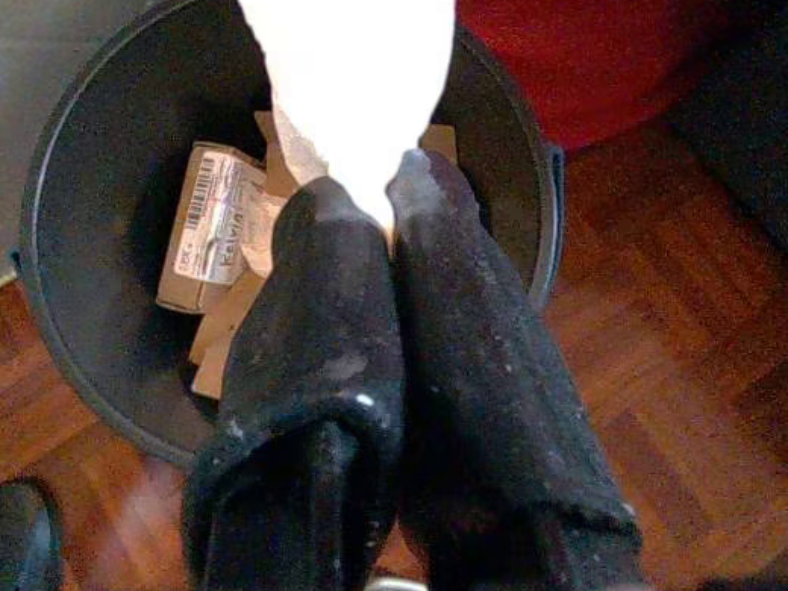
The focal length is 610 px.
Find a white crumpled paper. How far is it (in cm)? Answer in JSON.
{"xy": [352, 25], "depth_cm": 9.0}
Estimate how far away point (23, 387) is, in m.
0.59
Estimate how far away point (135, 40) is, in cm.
35.1
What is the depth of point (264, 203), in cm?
47.7
